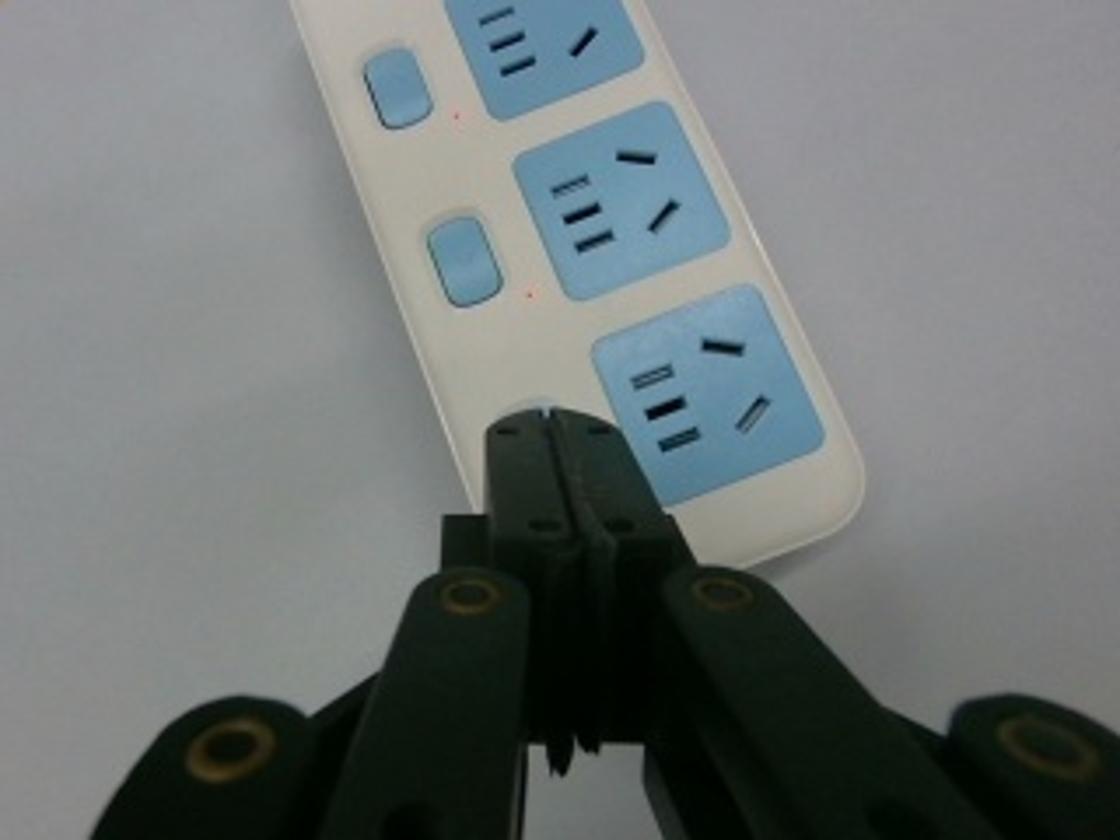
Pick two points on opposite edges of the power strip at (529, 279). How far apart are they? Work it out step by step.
True span: about 6.9 cm
Opposite edges: (406, 325), (738, 202)
Span in pixels = sqrt((738 - 406)^2 + (325 - 202)^2) = 354 px
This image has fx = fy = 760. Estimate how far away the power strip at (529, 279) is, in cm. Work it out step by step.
Distance = focal length * true span / span in pixels = 760 * 6.9 / 354 = 14.8 cm
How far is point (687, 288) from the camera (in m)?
0.15
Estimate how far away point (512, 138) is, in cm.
15.6
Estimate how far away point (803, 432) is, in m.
0.14
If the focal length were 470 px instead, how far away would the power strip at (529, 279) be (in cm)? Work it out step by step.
Distance = focal length * true span / span in pixels = 470 * 6.9 / 354 = 9.2 cm
